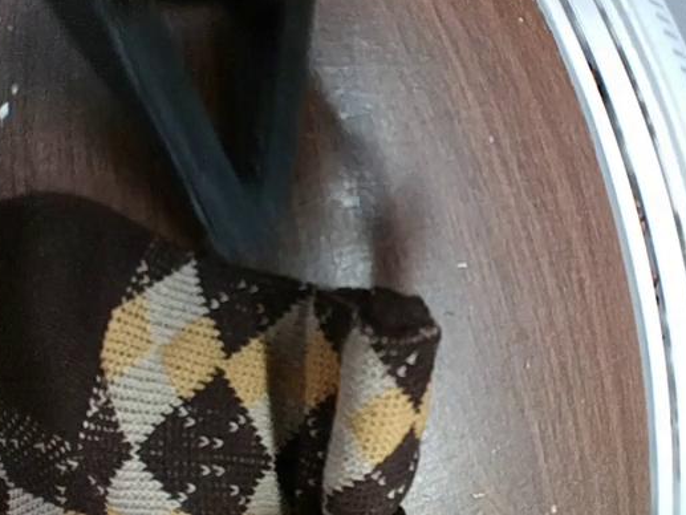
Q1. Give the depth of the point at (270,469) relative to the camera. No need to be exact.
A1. 0.09 meters

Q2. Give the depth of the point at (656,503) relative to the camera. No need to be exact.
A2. 0.13 meters

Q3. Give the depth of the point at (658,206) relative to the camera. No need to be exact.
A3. 0.16 meters

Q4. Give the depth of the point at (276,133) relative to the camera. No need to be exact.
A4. 0.10 meters

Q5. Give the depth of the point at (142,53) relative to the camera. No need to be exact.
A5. 0.07 meters

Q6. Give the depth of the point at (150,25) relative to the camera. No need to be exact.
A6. 0.07 meters

